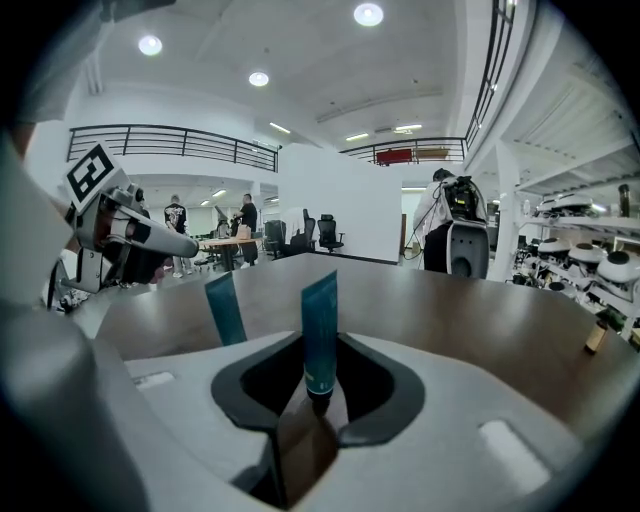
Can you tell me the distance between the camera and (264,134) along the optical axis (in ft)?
17.007

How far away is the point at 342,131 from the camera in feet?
20.304

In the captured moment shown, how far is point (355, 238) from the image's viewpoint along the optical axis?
364.5cm

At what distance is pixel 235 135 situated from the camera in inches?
137.09

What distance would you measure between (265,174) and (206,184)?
72.54 inches

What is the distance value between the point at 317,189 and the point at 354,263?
12.568ft

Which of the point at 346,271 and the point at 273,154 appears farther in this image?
the point at 273,154

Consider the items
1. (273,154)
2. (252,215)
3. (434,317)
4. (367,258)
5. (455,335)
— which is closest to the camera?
(455,335)

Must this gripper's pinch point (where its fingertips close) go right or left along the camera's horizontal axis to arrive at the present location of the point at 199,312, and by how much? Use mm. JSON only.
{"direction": "left", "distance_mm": 227}

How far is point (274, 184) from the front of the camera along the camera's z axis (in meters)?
4.606

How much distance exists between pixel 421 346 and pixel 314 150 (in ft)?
15.586

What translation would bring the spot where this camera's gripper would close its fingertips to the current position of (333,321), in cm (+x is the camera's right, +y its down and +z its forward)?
(1.4, -1.3, -1.1)

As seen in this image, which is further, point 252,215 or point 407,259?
point 407,259

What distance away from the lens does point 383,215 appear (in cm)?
321.2

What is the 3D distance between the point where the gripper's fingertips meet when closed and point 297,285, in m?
0.283

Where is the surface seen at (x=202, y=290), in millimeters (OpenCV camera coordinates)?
(-307, 77, 325)

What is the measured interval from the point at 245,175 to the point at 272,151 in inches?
62.85

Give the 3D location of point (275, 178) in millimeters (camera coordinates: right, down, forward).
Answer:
(-1560, -2740, 4579)

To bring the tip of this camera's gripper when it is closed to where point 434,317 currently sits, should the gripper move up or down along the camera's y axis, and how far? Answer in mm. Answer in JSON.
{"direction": "down", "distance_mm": 50}

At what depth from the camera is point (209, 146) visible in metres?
2.877

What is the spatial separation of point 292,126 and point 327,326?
24.351ft

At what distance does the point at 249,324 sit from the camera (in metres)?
0.219

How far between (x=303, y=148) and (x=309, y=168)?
719 millimetres

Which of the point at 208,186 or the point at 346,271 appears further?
the point at 208,186

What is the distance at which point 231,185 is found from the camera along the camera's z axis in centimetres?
411.4

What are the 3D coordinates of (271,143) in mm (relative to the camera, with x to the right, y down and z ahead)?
(-2237, -5167, 5524)

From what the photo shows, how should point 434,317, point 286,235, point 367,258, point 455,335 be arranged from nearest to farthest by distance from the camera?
point 455,335 < point 434,317 < point 286,235 < point 367,258
